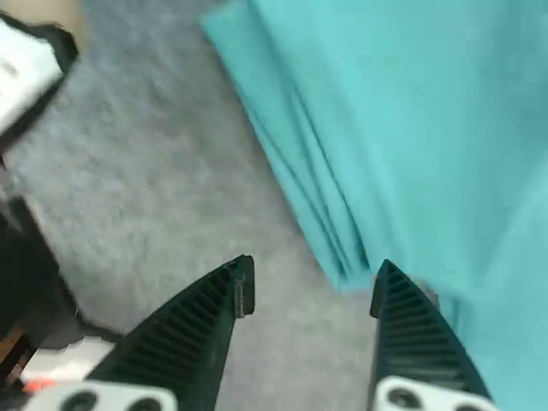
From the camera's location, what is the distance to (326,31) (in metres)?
0.120

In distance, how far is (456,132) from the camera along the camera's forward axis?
13.4 cm

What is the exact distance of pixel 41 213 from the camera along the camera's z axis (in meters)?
0.173

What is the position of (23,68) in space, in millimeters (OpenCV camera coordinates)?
(-80, -43, 120)

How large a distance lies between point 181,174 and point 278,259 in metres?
0.057

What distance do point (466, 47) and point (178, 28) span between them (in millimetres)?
90

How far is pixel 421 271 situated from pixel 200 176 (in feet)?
0.336

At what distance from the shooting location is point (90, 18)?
12.4 cm

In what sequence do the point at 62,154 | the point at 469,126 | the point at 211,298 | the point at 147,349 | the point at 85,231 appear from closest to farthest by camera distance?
the point at 147,349 → the point at 211,298 → the point at 469,126 → the point at 62,154 → the point at 85,231

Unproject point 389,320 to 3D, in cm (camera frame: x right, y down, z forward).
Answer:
(2.7, 2.9, 9.8)

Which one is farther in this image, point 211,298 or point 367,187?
point 367,187

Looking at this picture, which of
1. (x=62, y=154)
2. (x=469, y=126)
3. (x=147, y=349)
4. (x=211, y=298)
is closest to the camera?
(x=147, y=349)

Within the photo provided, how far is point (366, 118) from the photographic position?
13.4 cm

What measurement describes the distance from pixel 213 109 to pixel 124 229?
7.4 cm

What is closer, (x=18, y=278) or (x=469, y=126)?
(x=469, y=126)

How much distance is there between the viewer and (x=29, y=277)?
18.4 cm

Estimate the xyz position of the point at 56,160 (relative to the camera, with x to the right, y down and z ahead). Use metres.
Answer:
(-0.091, -0.018, 0.156)

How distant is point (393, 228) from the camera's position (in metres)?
0.158

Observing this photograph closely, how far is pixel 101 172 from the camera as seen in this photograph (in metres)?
0.158

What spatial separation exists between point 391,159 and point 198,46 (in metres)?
0.078

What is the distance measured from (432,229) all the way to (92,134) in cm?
13.9

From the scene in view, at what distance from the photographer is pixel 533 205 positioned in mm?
147

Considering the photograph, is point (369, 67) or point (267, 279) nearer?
point (369, 67)
